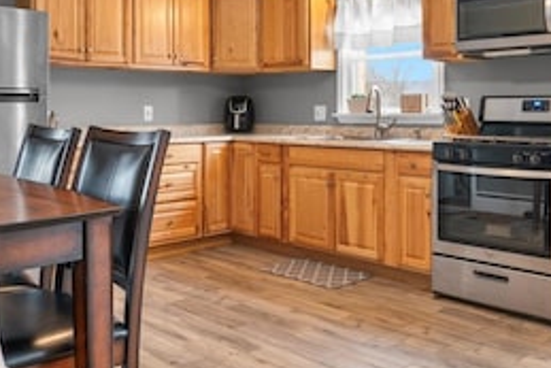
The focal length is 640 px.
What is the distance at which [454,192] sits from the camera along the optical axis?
3.75 metres

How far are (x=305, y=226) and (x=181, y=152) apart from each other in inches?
43.2

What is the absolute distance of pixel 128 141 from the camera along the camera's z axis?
1.76 m

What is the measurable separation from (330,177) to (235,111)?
1.65 metres

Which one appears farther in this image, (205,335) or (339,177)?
(339,177)

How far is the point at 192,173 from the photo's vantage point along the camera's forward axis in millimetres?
4964

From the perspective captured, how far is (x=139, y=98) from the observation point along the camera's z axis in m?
5.31

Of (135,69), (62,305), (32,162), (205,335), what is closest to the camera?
(62,305)

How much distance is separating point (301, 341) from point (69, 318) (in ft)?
5.80

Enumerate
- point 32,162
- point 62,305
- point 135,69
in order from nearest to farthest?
1. point 62,305
2. point 32,162
3. point 135,69

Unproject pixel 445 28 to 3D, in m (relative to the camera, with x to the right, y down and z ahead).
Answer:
(1.10, -1.01, 4.04)

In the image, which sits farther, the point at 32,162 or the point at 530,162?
the point at 530,162

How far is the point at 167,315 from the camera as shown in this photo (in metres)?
3.54

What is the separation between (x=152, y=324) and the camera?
341 cm

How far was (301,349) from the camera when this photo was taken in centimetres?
306

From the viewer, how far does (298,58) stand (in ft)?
16.6

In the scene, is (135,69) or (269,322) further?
(135,69)

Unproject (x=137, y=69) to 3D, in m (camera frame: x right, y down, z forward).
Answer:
(-1.08, -0.91, 5.00)

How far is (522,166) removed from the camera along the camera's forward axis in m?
3.42

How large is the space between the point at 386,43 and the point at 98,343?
3.81m

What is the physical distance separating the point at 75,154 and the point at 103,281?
85 centimetres

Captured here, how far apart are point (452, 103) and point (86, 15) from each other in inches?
105

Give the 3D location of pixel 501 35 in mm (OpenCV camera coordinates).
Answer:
(1333, -886, 3698)
